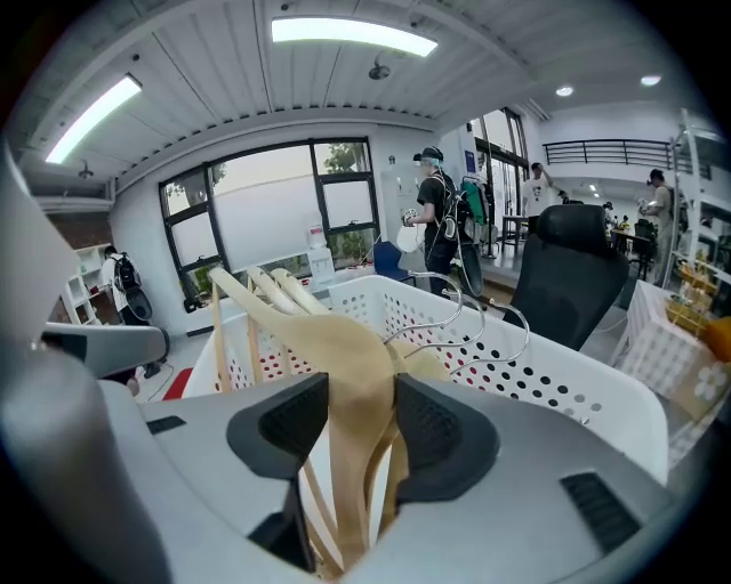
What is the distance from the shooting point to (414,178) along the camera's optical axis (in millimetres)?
2162

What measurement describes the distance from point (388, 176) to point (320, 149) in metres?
1.223

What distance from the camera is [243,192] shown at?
2.204 m

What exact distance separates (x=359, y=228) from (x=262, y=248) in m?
1.663

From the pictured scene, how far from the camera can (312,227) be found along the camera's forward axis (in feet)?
6.887

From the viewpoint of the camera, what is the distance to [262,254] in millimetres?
2603

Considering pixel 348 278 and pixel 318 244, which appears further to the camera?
pixel 348 278

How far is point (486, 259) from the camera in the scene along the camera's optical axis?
9.516ft

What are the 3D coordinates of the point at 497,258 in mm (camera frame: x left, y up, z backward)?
(-2598, 607, -2838)

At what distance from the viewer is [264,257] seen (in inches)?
103.35

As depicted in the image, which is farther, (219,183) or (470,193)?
(470,193)

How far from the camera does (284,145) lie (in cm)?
213.6

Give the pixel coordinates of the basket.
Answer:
[571,383]

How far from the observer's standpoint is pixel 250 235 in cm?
244.4

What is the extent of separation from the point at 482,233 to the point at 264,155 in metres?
4.239

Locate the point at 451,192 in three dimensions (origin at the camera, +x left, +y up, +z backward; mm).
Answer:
(-725, 797, -1218)

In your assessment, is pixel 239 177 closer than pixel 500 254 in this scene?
Yes

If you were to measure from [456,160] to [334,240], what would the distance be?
2901 millimetres
